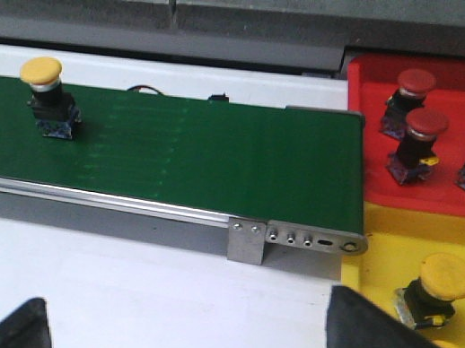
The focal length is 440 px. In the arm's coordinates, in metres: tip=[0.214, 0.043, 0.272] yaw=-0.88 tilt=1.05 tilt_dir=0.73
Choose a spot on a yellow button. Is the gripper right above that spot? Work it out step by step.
Yellow button: pixel (445, 276)
Going straight down, the gripper lands: below the picture
Error right in the picture ~ 0.172 m
Error up in the picture ~ 0.115 m
Picture right, in the arm's axes = (cos(yaw), sin(yaw)) = (cos(-0.88), sin(-0.88)) = (0.637, -0.771)
Picture up, in the arm's axes = (-sin(yaw), cos(yaw)) = (0.771, 0.637)
Move = error right * picture right + error up * picture up = 0.172 * (0.637, -0.771) + 0.115 * (0.771, 0.637) = (0.198, -0.059) m
Target = tip + move = (0.214, 0.043) + (0.198, -0.059) = (0.412, -0.016) m
Length of the move = sqrt(0.198**2 + (-0.059)**2) = 0.207 m
Lined up (within 0.02 m)? 0.207 >= 0.02, so no
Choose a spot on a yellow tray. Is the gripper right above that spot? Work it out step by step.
Yellow tray: pixel (388, 243)
Going straight down, the gripper lands: below the picture
Error right in the picture ~ 0.173 m
Error up in the picture ~ 0.195 m
Picture right, in the arm's axes = (cos(yaw), sin(yaw)) = (cos(-0.88), sin(-0.88)) = (0.637, -0.771)
Picture up, in the arm's axes = (-sin(yaw), cos(yaw)) = (0.771, 0.637)
Move = error right * picture right + error up * picture up = 0.173 * (0.637, -0.771) + 0.195 * (0.771, 0.637) = (0.261, -0.009) m
Target = tip + move = (0.214, 0.043) + (0.261, -0.009) = (0.475, 0.034) m
Length of the move = sqrt(0.261**2 + (-0.009)**2) = 0.261 m
Lined up (within 0.02 m)? 0.261 >= 0.02, so no
